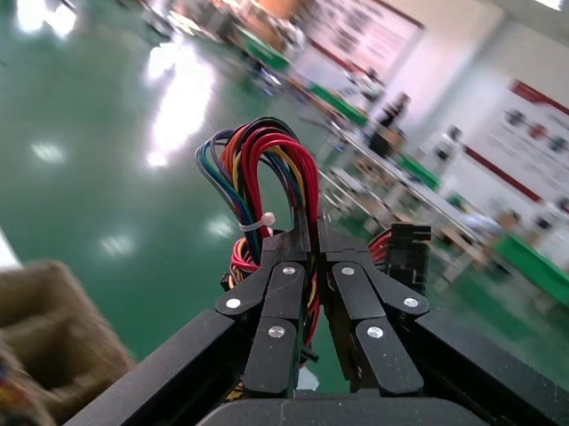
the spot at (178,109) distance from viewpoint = 12.0 ft.
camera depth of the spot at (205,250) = 7.6 ft.
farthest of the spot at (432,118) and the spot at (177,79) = The spot at (432,118).
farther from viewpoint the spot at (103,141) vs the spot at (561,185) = The spot at (561,185).
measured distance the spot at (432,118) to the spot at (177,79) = 12.5 ft.
